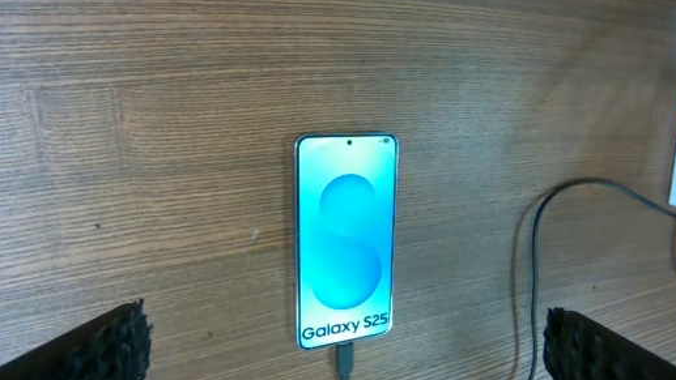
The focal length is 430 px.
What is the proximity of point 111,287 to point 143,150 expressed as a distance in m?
0.080

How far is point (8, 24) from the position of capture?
204mm

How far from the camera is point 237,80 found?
0.247m

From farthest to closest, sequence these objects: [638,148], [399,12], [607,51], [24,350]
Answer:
[638,148], [607,51], [399,12], [24,350]

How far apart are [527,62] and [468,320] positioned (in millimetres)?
215

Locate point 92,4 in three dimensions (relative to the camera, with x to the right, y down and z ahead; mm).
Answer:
(-123, -94, 214)

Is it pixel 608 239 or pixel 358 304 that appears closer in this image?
pixel 358 304

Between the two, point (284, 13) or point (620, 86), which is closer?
point (284, 13)

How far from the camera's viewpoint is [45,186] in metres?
0.223

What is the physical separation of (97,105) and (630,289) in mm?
501

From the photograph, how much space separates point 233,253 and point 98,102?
0.113 meters

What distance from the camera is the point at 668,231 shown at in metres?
0.436

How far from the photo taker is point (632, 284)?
429 millimetres

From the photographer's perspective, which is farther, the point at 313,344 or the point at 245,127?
the point at 313,344

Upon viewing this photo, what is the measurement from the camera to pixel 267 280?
27.7 centimetres

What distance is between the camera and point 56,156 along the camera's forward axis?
22.2 centimetres

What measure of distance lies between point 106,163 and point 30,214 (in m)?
0.044

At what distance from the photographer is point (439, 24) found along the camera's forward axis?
0.287 meters

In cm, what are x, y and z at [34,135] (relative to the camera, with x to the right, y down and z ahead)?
(-15.2, -2.8, 21.7)

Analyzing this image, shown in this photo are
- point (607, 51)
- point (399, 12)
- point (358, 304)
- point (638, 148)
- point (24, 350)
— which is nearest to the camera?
point (24, 350)

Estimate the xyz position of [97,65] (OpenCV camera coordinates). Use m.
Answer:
(-0.124, -0.064, 0.221)

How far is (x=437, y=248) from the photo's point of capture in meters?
0.324

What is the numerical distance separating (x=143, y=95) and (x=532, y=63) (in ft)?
0.913
